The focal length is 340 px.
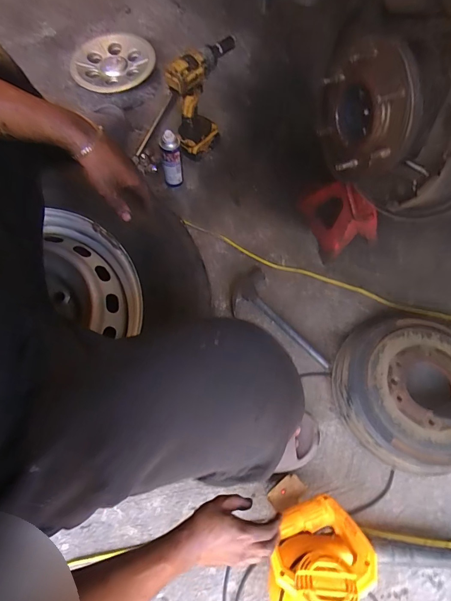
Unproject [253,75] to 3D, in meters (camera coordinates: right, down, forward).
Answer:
(0.082, -0.681, 1.045)

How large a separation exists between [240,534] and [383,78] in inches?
25.34

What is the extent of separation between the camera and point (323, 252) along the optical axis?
0.88 meters

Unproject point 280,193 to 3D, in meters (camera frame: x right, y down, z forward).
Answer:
(0.138, -0.273, 0.875)

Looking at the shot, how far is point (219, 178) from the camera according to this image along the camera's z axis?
937 mm

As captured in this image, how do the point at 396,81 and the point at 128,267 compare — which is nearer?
the point at 396,81

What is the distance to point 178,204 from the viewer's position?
91.6cm

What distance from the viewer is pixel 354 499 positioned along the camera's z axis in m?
0.69

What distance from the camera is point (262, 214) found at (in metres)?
0.89

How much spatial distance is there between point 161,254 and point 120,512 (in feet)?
1.73

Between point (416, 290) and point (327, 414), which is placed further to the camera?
point (416, 290)

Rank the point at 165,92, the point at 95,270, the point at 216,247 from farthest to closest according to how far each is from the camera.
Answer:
the point at 165,92 → the point at 216,247 → the point at 95,270

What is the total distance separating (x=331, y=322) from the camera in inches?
32.79

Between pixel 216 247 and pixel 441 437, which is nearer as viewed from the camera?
pixel 441 437

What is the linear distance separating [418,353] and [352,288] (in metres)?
0.21

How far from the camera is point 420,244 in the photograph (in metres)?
1.02

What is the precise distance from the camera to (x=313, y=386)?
2.530ft

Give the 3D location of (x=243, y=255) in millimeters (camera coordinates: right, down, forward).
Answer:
(43, -114, 872)

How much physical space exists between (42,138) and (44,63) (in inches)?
40.09

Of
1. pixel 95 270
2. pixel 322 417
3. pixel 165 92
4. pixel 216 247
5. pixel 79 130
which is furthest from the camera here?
pixel 165 92

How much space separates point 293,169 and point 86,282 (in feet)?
1.89

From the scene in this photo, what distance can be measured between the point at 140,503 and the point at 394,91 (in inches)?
32.14

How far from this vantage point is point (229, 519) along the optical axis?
1.587ft
